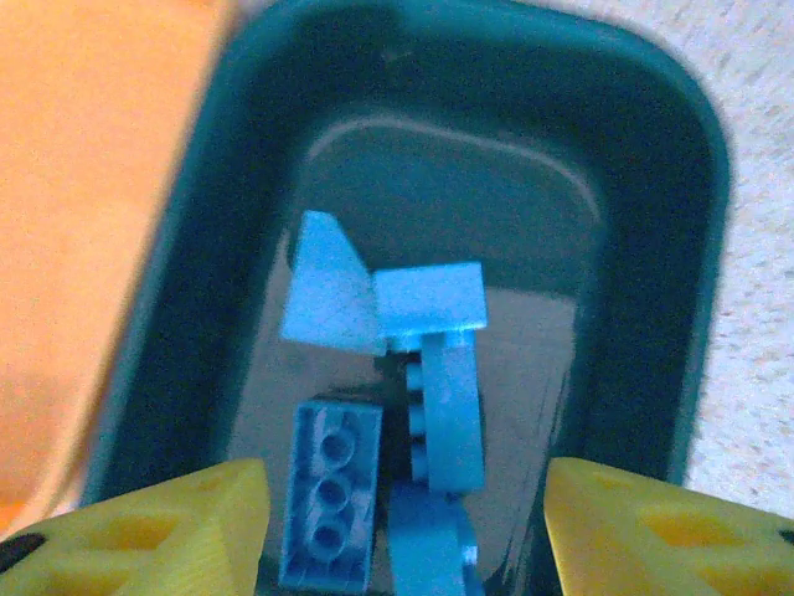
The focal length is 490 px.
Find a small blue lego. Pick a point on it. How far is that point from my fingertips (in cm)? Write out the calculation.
Where the fingertips would meet: at (406, 483), depth ≈ 9.3 cm
Small blue lego: at (450, 462), depth ≈ 16.7 cm
Forward = object depth − fingertip depth = 16.7 − 9.3 = 7.4 cm
Right of the fingertips ≈ 1.7 cm
Down from the fingertips ≈ 2.0 cm
Total distance = √(forward² + right² + down²) = √(7.4² + 1.7² + 2.0²) = 7.9 cm
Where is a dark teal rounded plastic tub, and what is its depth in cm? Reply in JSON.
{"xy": [536, 143], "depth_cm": 20.5}
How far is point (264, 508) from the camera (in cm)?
9.1
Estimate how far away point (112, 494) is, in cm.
14.3
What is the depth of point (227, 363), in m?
0.20
